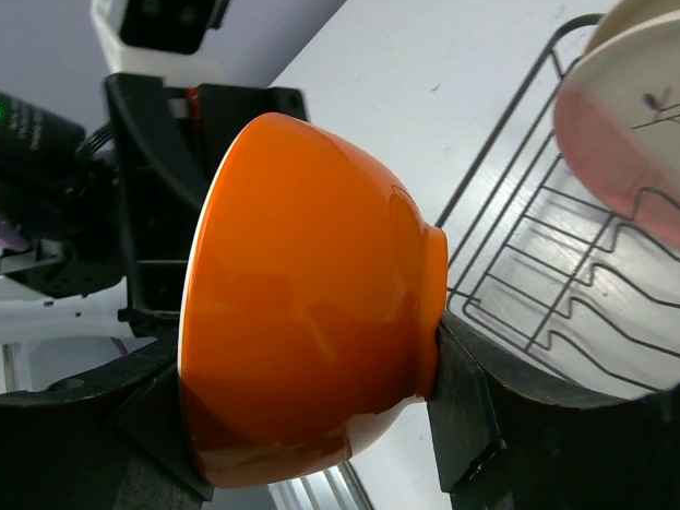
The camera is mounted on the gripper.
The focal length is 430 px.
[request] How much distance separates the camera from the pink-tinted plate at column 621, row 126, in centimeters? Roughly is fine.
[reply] Roughly 26 cm
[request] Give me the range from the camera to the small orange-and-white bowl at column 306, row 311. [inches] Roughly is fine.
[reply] Roughly 4 in
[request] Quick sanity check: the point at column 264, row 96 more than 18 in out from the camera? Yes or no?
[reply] No
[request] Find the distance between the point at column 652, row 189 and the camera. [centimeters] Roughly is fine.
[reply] Roughly 28 cm
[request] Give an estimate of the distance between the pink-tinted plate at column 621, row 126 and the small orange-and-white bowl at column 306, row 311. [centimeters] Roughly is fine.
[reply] Roughly 27 cm
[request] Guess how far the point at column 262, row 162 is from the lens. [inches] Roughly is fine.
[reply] Roughly 4 in
